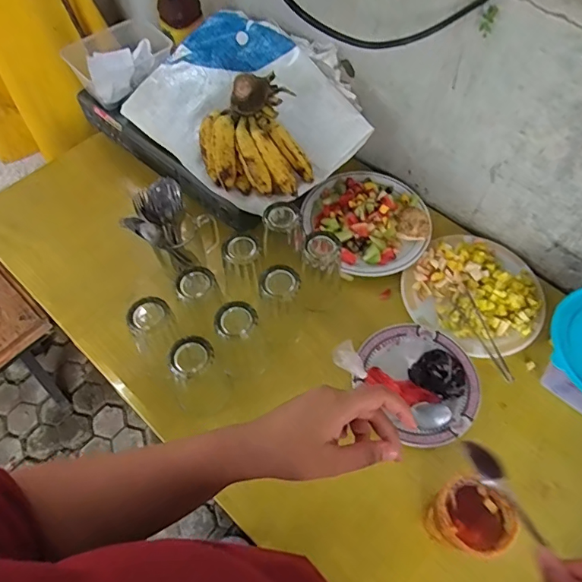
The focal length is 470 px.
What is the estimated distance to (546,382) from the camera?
693 mm

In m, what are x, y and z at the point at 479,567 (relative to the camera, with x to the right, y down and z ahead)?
(0.224, 0.329, 0.555)

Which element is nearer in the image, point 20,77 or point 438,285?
point 438,285

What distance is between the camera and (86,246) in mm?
825

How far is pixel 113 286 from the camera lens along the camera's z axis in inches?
31.15

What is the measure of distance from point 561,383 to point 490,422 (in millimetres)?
133

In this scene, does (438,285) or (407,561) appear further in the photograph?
(438,285)

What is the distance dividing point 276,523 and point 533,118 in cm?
63.3

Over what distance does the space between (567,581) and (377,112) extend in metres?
0.695

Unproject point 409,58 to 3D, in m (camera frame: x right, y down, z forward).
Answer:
(0.171, -0.338, 0.676)

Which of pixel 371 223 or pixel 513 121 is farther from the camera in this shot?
pixel 371 223

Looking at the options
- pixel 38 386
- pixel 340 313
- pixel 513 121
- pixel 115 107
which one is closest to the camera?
pixel 513 121

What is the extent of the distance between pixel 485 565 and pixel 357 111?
0.664m

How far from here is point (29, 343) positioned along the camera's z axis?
3.431 ft

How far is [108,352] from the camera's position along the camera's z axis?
741 millimetres

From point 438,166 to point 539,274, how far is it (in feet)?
0.825

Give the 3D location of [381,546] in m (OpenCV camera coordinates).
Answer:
(0.115, 0.323, 0.589)

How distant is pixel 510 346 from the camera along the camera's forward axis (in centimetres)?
70.1

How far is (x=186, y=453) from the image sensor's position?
0.381m

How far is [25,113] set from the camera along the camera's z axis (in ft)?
3.648

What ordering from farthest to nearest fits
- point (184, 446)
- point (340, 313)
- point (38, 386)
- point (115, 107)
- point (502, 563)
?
1. point (38, 386)
2. point (115, 107)
3. point (340, 313)
4. point (502, 563)
5. point (184, 446)

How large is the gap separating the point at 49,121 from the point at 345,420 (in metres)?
1.145

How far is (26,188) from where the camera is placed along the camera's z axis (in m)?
0.884
